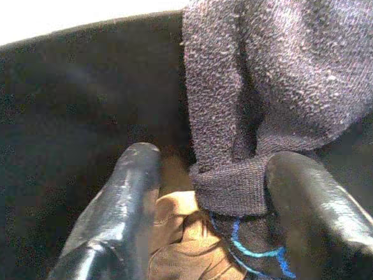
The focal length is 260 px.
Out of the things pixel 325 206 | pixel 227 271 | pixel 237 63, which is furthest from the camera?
pixel 227 271

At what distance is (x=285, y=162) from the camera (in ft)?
0.287

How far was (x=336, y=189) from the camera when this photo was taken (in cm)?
6.7

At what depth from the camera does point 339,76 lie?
81 mm

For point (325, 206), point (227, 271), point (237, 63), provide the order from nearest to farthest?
point (325, 206), point (237, 63), point (227, 271)

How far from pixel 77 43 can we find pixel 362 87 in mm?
99

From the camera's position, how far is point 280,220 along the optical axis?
89 mm

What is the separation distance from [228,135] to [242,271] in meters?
0.081

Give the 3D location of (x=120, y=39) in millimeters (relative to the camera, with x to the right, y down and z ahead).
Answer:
(-25, -37, 96)

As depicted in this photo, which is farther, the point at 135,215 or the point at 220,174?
the point at 220,174

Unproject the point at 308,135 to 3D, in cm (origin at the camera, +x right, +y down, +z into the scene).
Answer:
(4.4, -0.2, 9.2)

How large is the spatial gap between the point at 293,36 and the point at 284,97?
0.019 metres

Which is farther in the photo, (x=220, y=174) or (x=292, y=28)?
(x=220, y=174)

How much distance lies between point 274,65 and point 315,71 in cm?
1.4

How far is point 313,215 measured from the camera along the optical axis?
6.5cm

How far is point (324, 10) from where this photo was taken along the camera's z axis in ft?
0.251

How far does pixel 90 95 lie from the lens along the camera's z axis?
111mm

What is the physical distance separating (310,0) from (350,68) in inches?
0.96

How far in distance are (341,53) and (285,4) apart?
2.3 cm

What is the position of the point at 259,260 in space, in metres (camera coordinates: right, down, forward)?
(0.034, 0.056, 0.121)

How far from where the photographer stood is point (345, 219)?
2.31 inches

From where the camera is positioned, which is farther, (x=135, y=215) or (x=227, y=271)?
(x=227, y=271)

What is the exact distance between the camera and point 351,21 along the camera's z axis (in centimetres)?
7.6
